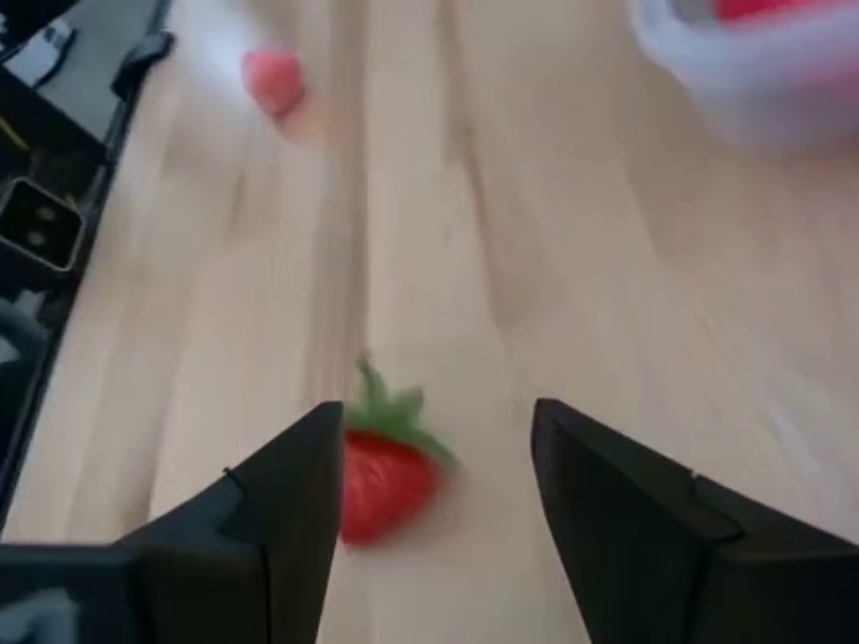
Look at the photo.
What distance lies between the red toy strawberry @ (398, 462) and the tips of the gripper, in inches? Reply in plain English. The gap is 1.5 inches.
